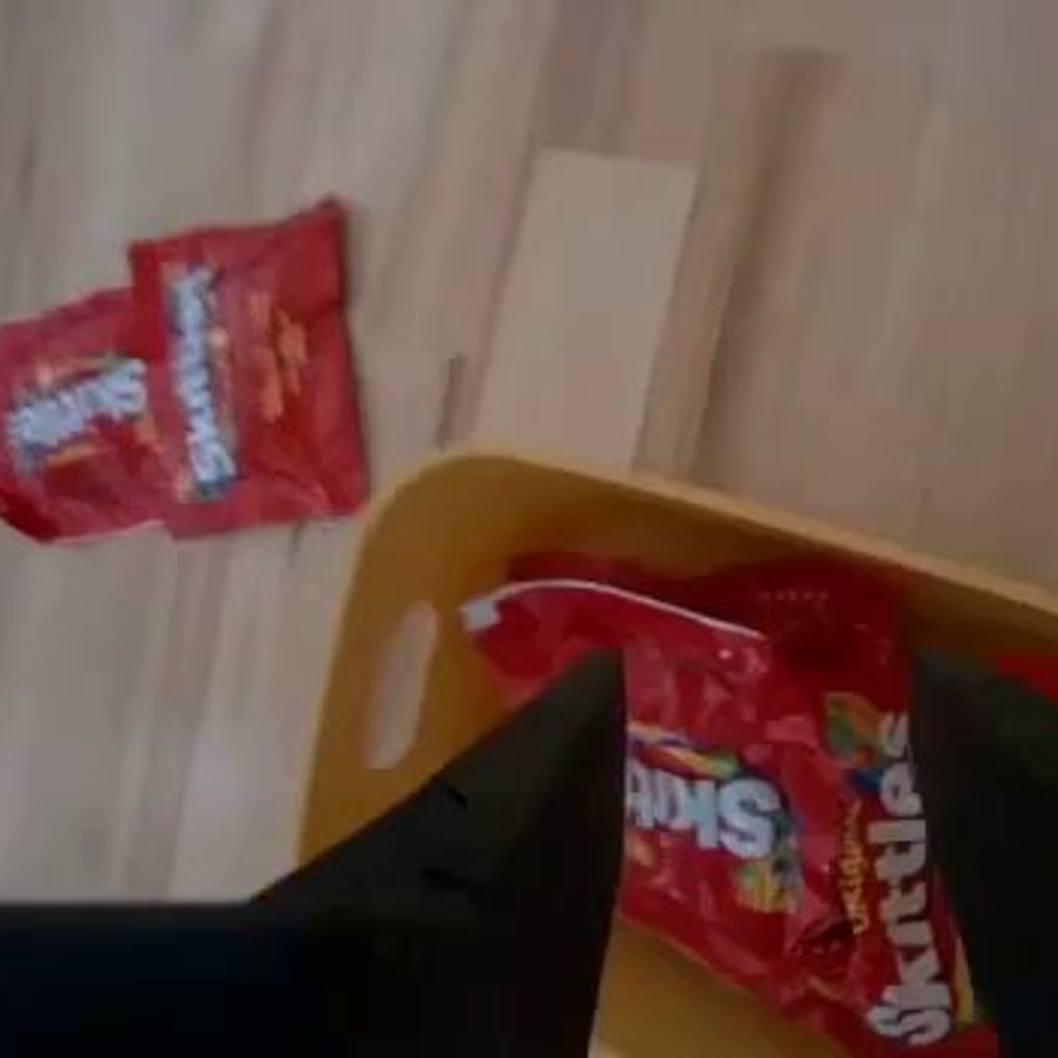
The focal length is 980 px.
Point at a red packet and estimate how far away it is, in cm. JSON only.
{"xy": [242, 345], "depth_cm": 25.0}
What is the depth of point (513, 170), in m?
0.227
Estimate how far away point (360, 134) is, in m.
0.246
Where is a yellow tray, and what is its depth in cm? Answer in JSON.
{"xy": [483, 510], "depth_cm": 17.5}
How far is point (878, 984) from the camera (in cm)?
15.2
